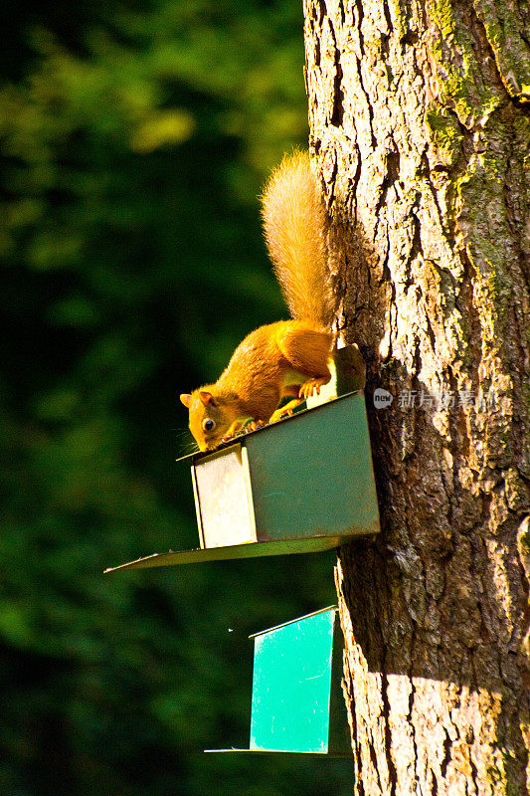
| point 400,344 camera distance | 1.27 m |
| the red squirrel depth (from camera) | 1.38 m |
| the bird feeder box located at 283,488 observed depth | 1.24 m |
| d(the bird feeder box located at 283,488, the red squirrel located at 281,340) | 0.20 m |
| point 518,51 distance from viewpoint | 1.22 m |
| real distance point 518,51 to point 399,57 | 0.12 m |
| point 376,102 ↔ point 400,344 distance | 0.24 m |
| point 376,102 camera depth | 1.29 m |
